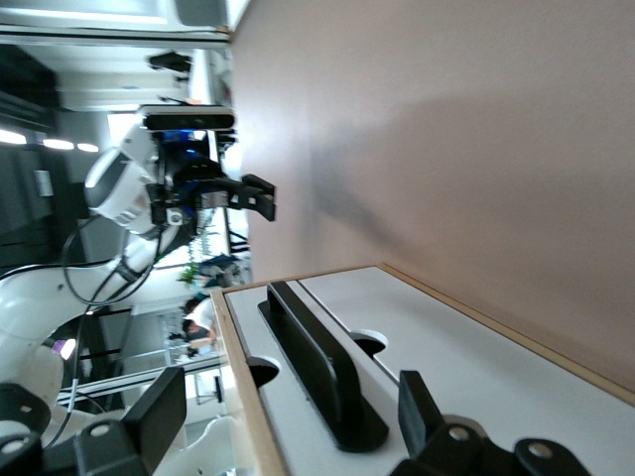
Q: How much do I need to move up or down, in my own frame, to center the gripper on the handle @ (x=351, y=414) (millimetres)?
A: down: 31
Q: The gripper needs to line up with the handle @ (x=351, y=414); what side-to-side move does that take (millimetres)?
A: right: 27
Q: Guess how far the handle @ (x=351, y=414) is from the lens. Report lengths in millimetres. Leave out the unit.
A: 191
